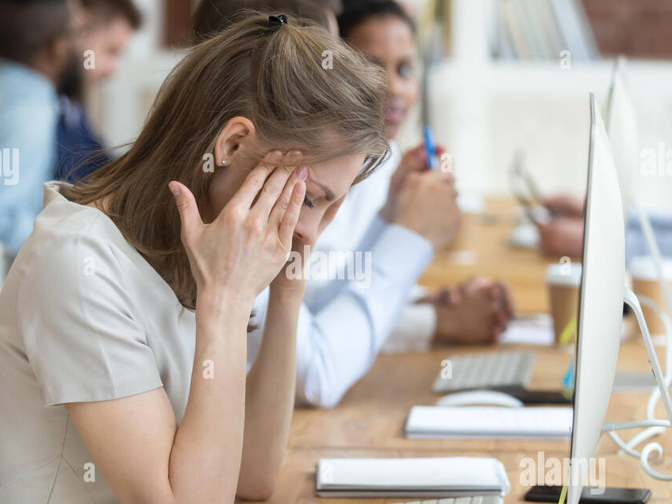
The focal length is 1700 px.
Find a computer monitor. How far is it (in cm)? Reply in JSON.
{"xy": [600, 384], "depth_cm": 153.3}
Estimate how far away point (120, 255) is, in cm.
162.5
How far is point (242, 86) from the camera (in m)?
1.652
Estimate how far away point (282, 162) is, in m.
1.653
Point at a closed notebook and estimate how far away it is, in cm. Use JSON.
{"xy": [411, 476], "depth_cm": 181.3}
